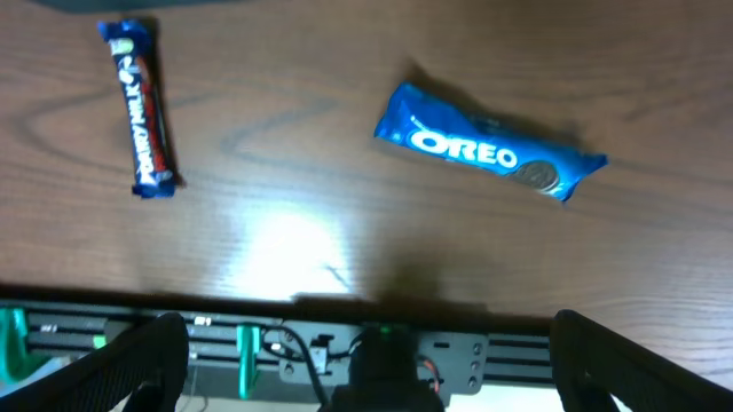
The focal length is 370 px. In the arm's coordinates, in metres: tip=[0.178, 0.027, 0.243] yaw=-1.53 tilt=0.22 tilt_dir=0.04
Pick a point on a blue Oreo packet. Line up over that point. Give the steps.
Blue Oreo packet: at (424, 125)
Where the gripper would land: (364, 185)
Offset right in the image ≈ 0.047 m
Offset up in the image ≈ 0.054 m
Image right, in the arm's axes = (cos(yaw), sin(yaw)) = (cos(-1.53), sin(-1.53)) = (0.041, -0.999)
Image up, in the arm's axes = (-sin(yaw), cos(yaw)) = (0.999, 0.041)
Move = offset right * image right + offset up * image up = 0.047 * (0.041, -0.999) + 0.054 * (0.999, 0.041) = (0.056, -0.045) m
Goal = tip + move = (0.178, 0.027) + (0.056, -0.045) = (0.234, -0.018) m
Distance to move = sqrt(0.056^2 + (-0.045)^2) = 0.072 m
Lined up before the move (within 0.02 m)? 0.072 >= 0.02, so no
